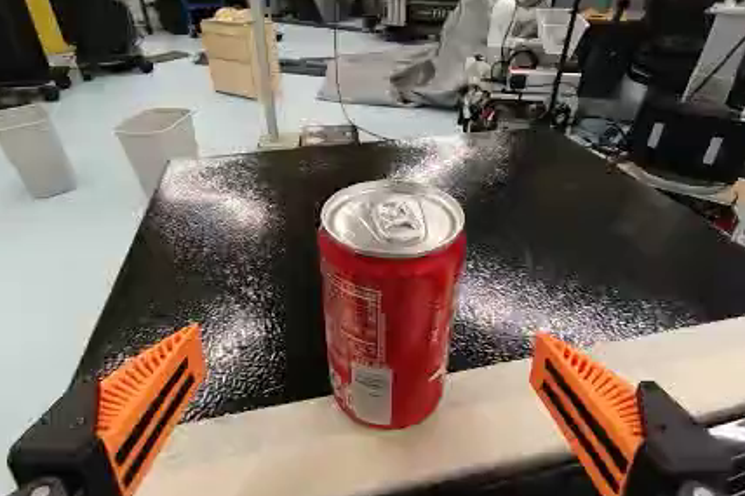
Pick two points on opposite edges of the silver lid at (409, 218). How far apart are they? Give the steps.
Physical span ≈ 5.3 cm
Edge pixels: (322, 218), (463, 218)
Span in pixels = 463 - 322 = 141 px
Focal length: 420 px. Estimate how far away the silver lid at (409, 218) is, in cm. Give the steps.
Distance = focal length · physical span / span in pixels = 420 · 5.3 / 141 = 15.8 cm
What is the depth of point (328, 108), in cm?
323.3
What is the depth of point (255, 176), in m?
0.434
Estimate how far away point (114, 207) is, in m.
2.000
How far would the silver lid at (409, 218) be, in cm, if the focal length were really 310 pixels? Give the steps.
Distance = focal length · physical span / span in pixels = 310 · 5.3 / 141 = 11.7 cm
